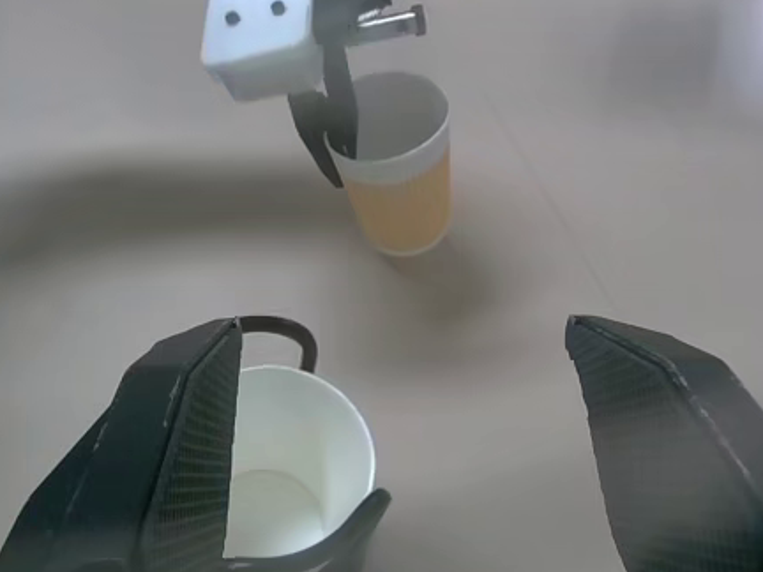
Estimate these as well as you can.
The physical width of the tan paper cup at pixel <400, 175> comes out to 2.4 in.
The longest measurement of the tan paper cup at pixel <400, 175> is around 4.1 in.
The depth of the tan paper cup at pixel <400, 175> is 13.9 in.
